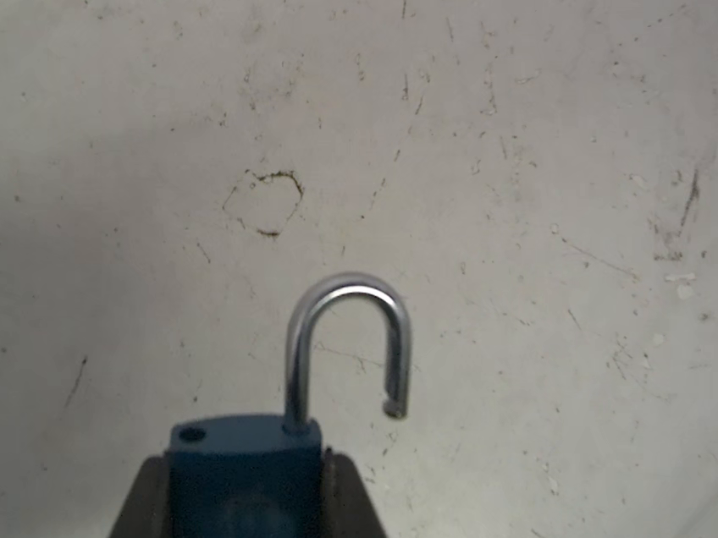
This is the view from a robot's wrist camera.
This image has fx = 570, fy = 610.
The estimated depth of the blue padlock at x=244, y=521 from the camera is 0.083 m.
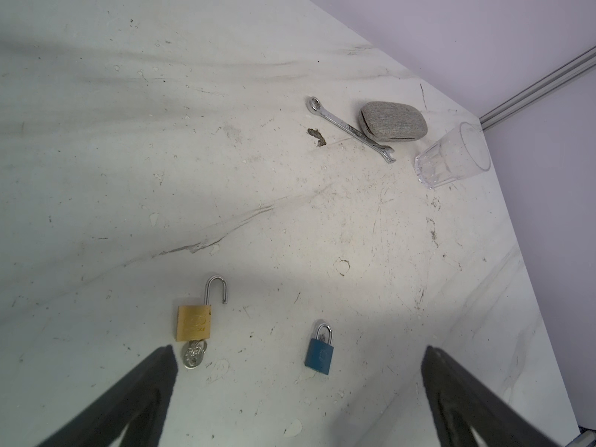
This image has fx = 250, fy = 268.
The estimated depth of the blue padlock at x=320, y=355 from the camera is 0.244 m.
